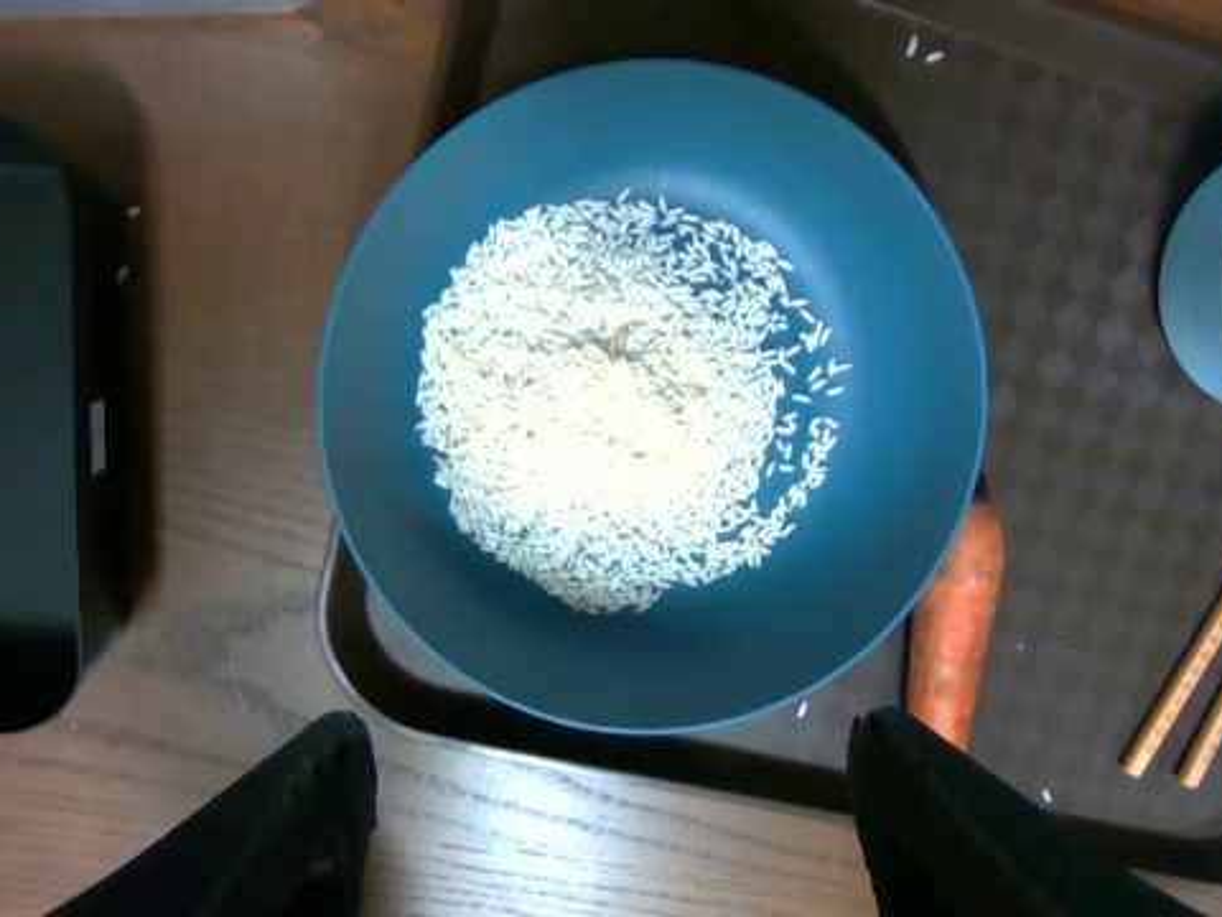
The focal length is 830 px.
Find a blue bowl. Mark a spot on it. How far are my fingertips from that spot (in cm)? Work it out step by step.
Where the fingertips would meet: pixel (606, 752), depth ~ 9.5 cm
Blue bowl: pixel (696, 131), depth ~ 26.0 cm
Forward = object depth - fingertip depth = 26.0 - 9.5 = 16.5 cm
Right of the fingertips ~ 2.6 cm
Down from the fingertips ~ -13.7 cm
Total distance = sqrt(forward**2 + right**2 + down**2) = sqrt(16.5**2 + 2.6**2 + (-13.7)**2) = 21.6 cm
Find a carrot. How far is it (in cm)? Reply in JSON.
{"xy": [950, 627], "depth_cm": 29.3}
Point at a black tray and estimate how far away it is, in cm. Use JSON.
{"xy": [1062, 126], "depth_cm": 29.1}
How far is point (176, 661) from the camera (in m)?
0.297
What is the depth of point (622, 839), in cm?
32.3
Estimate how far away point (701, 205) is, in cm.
28.3
